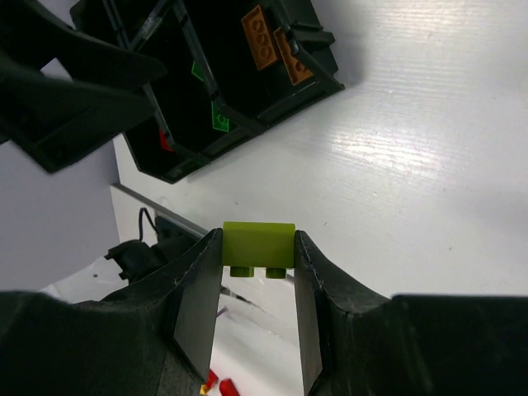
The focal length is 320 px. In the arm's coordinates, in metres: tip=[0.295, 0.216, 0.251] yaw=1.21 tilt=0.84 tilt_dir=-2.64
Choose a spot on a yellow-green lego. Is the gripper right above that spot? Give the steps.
Yellow-green lego: pixel (261, 245)
Going straight down, the gripper lands at: (258, 236)
Offset right in the picture ≈ 0.008 m
Offset up in the picture ≈ 0.002 m
Picture right, in the arm's axes = (cos(yaw), sin(yaw)) = (cos(1.21), sin(1.21)) = (0.353, 0.936)
Picture up, in the arm's axes = (-sin(yaw), cos(yaw)) = (-0.936, 0.353)
Move = offset right * picture right + offset up * picture up = 0.008 * (0.353, 0.936) + 0.002 * (-0.936, 0.353) = (0.001, 0.008) m
Goal = tip + move = (0.295, 0.216) + (0.001, 0.008) = (0.296, 0.224) m
Length of the move = sqrt(0.001^2 + 0.008^2) = 0.008 m
Lined up (within 0.02 m)? 0.008 < 0.02, so yes
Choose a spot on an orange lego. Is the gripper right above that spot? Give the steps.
Orange lego: pixel (257, 30)
Going straight down, the gripper lands at: (258, 236)
Offset right in the picture ≈ -0.191 m
Offset up in the picture ≈ 0.116 m
Picture right, in the arm's axes = (cos(yaw), sin(yaw)) = (cos(1.21), sin(1.21)) = (0.353, 0.936)
Picture up, in the arm's axes = (-sin(yaw), cos(yaw)) = (-0.936, 0.353)
Move = offset right * picture right + offset up * picture up = -0.191 * (0.353, 0.936) + 0.116 * (-0.936, 0.353) = (-0.176, -0.138) m
Goal = tip + move = (0.295, 0.216) + (-0.176, -0.138) = (0.119, 0.078) m
Length of the move = sqrt((-0.176)^2 + (-0.138)^2) = 0.224 m
Lined up (within 0.02 m)? 0.224 >= 0.02, so no
